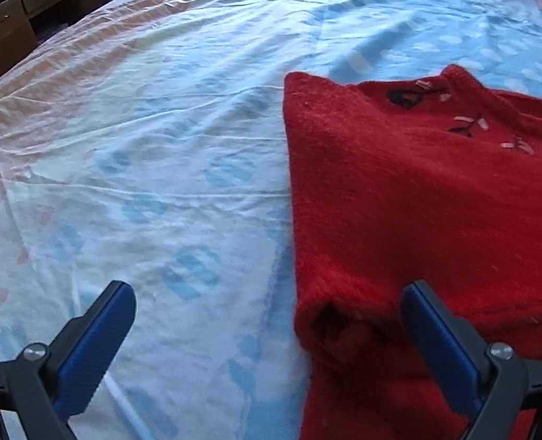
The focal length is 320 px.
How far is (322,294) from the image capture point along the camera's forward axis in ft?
0.344

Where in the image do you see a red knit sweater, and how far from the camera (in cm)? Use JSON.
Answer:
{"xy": [458, 212], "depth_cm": 12.6}

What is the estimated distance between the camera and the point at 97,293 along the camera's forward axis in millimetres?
141

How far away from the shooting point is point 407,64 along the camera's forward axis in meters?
0.262

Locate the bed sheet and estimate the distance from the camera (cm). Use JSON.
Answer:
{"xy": [144, 148], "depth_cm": 20.9}

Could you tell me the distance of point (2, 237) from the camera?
16.4 cm

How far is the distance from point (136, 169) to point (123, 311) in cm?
12.3

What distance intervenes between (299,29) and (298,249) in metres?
0.295

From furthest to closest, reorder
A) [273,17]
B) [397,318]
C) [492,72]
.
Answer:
[273,17] > [492,72] > [397,318]

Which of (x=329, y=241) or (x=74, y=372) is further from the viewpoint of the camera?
(x=329, y=241)

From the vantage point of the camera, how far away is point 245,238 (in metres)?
0.158

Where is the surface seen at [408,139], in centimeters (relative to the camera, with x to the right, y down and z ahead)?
(8.3, -4.7, 17.7)

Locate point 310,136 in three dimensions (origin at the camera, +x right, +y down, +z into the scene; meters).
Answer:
(0.020, -0.042, 0.158)

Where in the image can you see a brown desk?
[12, 18]

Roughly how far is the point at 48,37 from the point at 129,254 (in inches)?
76.05

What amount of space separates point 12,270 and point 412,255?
0.708 ft

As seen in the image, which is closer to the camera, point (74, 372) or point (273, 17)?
point (74, 372)

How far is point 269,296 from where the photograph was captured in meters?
0.138

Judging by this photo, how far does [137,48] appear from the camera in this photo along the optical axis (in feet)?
1.086

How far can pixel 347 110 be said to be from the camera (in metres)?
0.168
